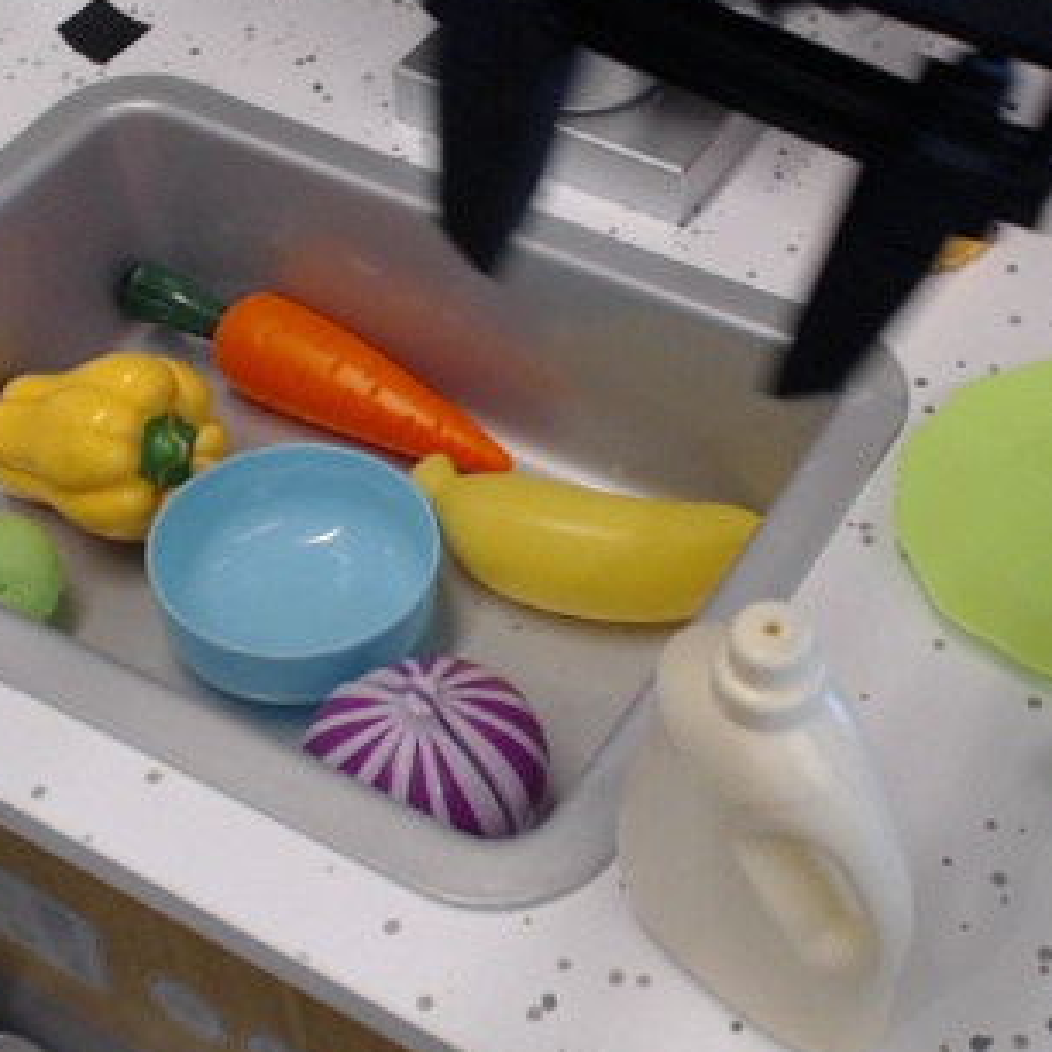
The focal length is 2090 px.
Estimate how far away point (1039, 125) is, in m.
0.28
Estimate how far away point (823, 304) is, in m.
0.29
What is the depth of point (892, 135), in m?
0.27
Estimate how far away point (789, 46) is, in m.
0.28
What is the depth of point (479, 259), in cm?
30.5
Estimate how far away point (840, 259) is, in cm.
28.7
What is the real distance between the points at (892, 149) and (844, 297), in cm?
2.5
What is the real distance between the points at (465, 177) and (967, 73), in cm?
7.2
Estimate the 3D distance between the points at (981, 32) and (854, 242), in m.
0.03
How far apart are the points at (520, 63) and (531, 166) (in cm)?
3.5
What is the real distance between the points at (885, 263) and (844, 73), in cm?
2.6
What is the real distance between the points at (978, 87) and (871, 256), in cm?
2.7
